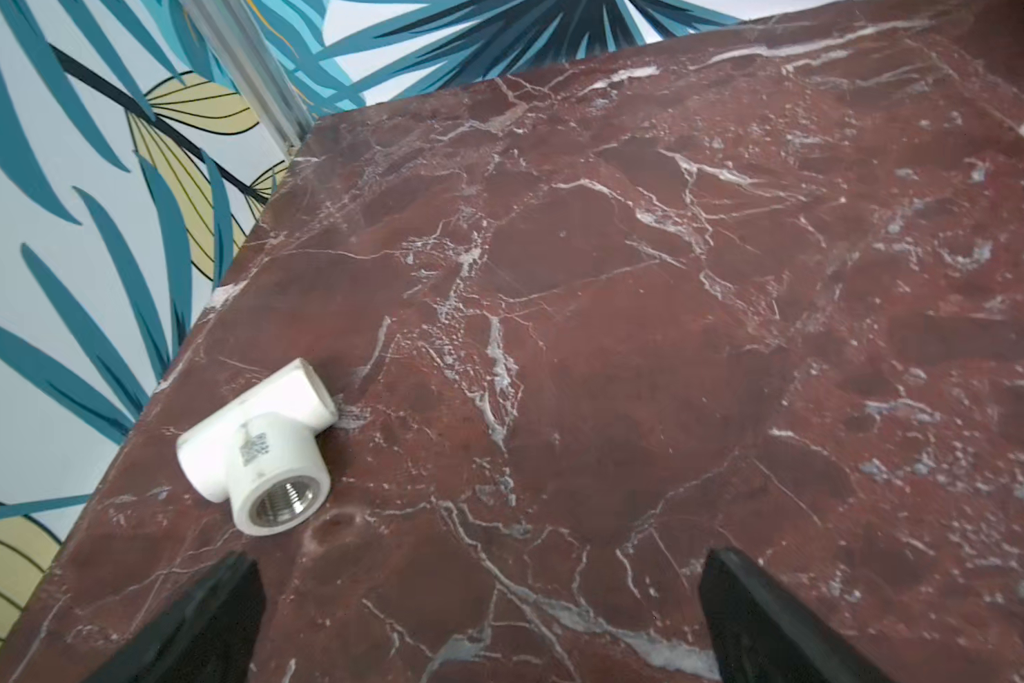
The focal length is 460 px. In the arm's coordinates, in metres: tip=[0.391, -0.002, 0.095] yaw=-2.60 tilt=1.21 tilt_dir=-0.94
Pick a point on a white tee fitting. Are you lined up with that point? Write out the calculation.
White tee fitting: at (259, 452)
Going straight down, the gripper lands at: (541, 637)
Offset right in the picture ≈ -0.105 m
Offset up in the picture ≈ 0.058 m
Picture right, in the arm's axes = (cos(yaw), sin(yaw)) = (cos(-2.60), sin(-2.60)) = (-0.857, -0.516)
Picture up, in the arm's axes = (-sin(yaw), cos(yaw)) = (0.516, -0.857)
Move = offset right · picture right + offset up · picture up = -0.105 · (-0.857, -0.516) + 0.058 · (0.516, -0.857) = (0.120, 0.004) m
New position = tip + move = (0.391, -0.002) + (0.120, 0.004) = (0.511, 0.002) m
Distance to move = √(0.120² + 0.004²) = 0.120 m
Lined up (within 0.02 m)? 0.120 ≥ 0.02, so no
